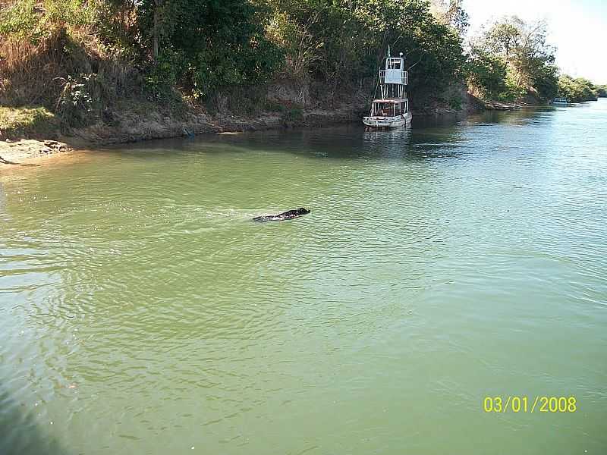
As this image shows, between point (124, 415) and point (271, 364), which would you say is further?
point (271, 364)

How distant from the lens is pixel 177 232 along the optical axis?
12.0 meters

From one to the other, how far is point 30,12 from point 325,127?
19889 millimetres

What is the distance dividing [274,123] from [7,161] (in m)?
18.4

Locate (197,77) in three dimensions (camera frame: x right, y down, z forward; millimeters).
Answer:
(-5588, -7911, 28828)

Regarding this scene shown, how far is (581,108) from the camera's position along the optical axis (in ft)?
242

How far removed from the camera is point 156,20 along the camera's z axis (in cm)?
2628

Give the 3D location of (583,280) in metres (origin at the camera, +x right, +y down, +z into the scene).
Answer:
(5.01, 0.96, 9.76)

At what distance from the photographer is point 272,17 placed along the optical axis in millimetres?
34781

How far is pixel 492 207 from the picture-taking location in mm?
14977

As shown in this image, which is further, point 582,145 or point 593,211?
point 582,145

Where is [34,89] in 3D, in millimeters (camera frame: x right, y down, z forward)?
(-10929, -5627, 22188)

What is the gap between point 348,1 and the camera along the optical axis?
129 ft

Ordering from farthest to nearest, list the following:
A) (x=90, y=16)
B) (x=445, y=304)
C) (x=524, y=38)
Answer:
1. (x=524, y=38)
2. (x=90, y=16)
3. (x=445, y=304)

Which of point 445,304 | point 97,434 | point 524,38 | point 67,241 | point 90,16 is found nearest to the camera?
point 97,434

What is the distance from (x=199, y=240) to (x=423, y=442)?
7.09 m

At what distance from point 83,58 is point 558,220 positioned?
67.1 ft

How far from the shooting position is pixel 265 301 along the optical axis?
876 centimetres

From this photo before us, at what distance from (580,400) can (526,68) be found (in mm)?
82626

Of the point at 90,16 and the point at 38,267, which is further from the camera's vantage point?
the point at 90,16

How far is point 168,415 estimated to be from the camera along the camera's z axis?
588 centimetres

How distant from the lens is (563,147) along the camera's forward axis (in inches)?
1136

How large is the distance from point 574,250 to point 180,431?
9.16 metres
